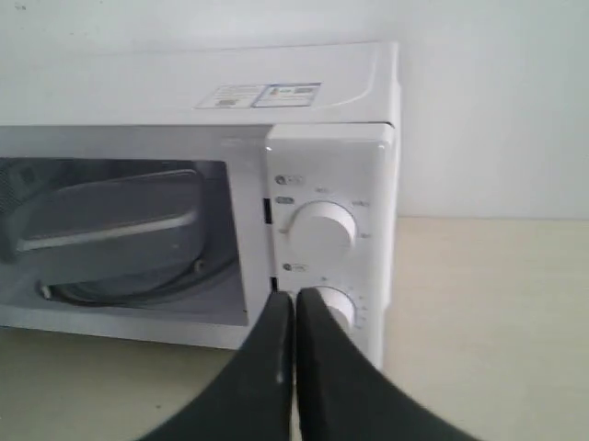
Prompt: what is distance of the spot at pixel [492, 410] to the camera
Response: I'd estimate 384 millimetres.

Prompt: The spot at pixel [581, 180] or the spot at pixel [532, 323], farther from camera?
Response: The spot at pixel [581, 180] sits farther back.

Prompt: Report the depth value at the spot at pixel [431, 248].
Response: About 588 millimetres.

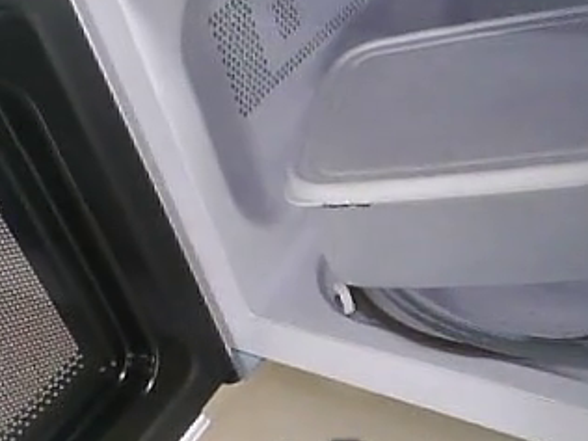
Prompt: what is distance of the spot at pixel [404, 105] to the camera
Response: I'd estimate 432 millimetres.

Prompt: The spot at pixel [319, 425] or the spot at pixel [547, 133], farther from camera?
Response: The spot at pixel [319, 425] sits farther back.

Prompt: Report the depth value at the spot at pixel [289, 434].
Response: About 443 millimetres.

